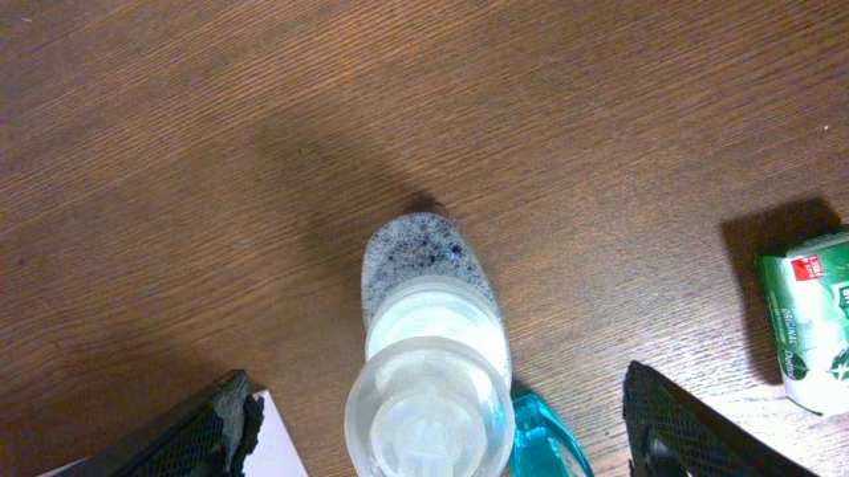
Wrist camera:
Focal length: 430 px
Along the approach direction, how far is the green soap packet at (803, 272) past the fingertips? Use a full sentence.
To be level with the green soap packet at (803, 272), the gripper must still advance 11.4 cm.
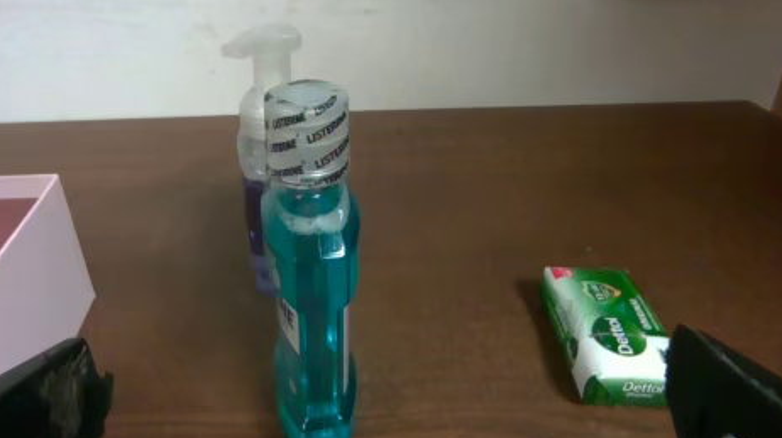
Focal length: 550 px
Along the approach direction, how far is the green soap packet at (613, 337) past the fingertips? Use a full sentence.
To be level with the green soap packet at (613, 337), the gripper must still advance 15.5 cm.
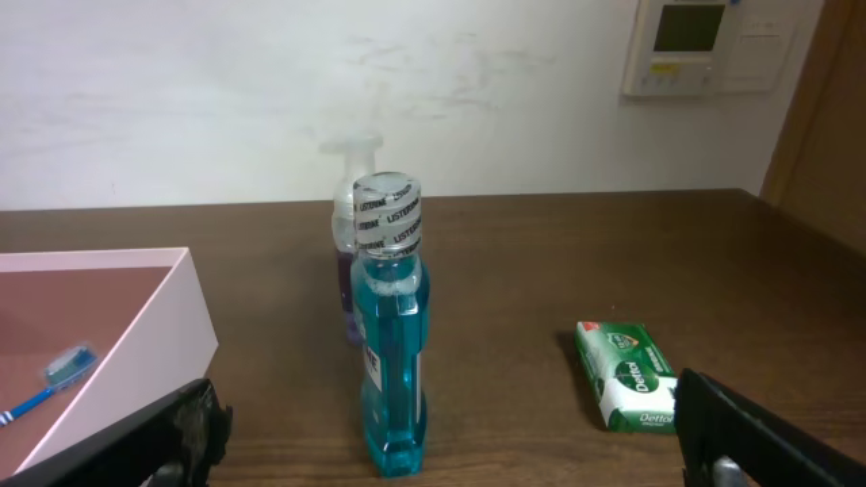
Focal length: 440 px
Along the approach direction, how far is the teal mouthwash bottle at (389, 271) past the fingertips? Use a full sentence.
To be level with the teal mouthwash bottle at (389, 271), the gripper must still advance 10.8 cm.
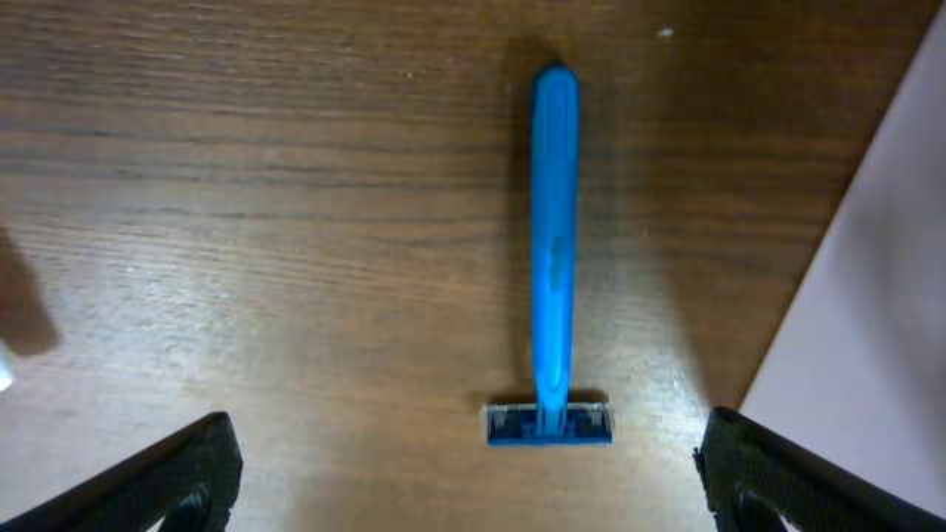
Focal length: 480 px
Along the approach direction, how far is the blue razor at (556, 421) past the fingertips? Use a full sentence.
To be level with the blue razor at (556, 421), the gripper must still advance 3.8 cm.
